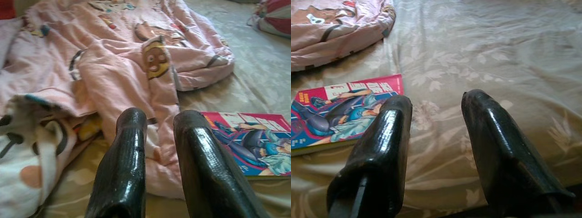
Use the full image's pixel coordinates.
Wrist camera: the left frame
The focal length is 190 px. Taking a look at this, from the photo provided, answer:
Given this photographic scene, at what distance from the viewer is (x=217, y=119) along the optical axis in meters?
0.37

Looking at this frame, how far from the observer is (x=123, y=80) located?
29.2 centimetres

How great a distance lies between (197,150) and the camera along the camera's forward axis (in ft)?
0.21

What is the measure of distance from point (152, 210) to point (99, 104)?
166 mm

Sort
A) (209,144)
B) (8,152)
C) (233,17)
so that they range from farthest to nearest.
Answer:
1. (233,17)
2. (8,152)
3. (209,144)

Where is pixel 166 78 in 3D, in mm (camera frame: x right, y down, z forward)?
(35, -50, 308)

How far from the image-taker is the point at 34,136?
0.24 m

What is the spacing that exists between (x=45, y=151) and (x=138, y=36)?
1.486 ft

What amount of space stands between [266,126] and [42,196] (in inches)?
16.04

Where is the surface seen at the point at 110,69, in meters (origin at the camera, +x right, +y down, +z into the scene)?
(-0.059, -0.063, 0.298)

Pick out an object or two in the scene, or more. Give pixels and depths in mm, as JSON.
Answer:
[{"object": "blanket hem", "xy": [136, 86], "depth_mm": 295}]

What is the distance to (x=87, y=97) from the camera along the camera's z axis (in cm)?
29.1

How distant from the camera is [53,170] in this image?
232 millimetres

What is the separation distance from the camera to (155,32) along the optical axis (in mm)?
617

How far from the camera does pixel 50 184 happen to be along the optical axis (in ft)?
0.74

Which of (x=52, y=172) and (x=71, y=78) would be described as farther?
(x=71, y=78)

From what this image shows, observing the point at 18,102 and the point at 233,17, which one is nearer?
the point at 18,102

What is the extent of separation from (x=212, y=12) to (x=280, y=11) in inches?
12.35
